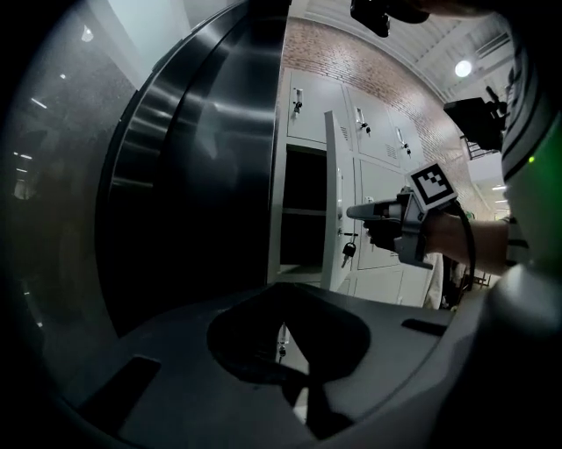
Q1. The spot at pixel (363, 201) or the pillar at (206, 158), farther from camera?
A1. The spot at pixel (363, 201).

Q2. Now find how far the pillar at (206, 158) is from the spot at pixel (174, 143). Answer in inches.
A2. 3.3 in.

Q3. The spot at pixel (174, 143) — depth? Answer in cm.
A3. 18.7 cm.

